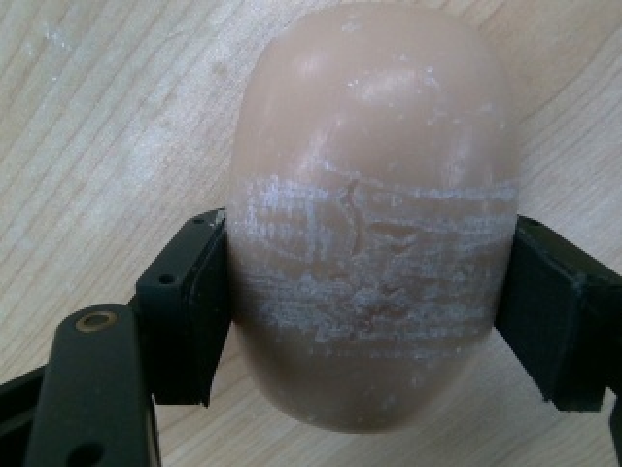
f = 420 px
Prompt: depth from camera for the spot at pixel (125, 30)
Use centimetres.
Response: 9.4

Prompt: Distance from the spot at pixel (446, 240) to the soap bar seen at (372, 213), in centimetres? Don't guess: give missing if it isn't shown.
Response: 1.3

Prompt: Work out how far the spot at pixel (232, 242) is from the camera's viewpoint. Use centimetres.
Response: 7.5

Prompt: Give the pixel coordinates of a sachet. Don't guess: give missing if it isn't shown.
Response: missing

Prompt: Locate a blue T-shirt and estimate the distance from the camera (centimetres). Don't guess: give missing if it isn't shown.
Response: missing

